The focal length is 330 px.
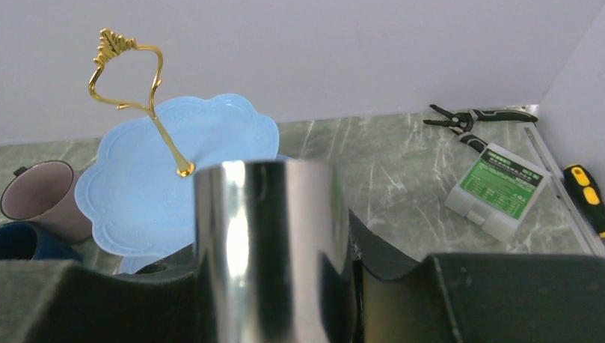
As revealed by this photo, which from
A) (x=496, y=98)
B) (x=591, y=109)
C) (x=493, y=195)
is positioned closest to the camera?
(x=493, y=195)

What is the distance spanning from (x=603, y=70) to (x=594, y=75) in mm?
13

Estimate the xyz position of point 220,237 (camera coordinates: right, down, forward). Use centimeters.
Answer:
(-2.1, 1.6, 8.2)

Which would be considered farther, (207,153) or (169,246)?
(207,153)

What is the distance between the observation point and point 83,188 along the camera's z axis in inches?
9.72

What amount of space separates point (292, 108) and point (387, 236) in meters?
0.26

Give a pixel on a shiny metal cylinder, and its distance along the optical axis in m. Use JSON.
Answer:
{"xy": [273, 239], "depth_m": 0.080}

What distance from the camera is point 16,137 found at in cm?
59.5

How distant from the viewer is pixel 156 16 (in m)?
0.42

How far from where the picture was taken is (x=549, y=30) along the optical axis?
16.86 inches

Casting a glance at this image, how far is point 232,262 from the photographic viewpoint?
80mm

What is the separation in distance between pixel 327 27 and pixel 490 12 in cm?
21.5

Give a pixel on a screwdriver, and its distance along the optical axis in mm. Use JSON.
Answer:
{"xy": [591, 201], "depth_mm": 415}

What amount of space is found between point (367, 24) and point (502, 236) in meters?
0.32

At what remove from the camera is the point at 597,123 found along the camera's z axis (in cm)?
42.2

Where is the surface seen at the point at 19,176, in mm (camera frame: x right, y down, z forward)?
(-374, 6, 435)

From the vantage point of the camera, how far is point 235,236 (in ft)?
0.27

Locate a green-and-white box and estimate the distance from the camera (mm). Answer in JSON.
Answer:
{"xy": [497, 187], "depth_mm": 401}

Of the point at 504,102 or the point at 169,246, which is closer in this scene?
the point at 169,246

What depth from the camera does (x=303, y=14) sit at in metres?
0.42
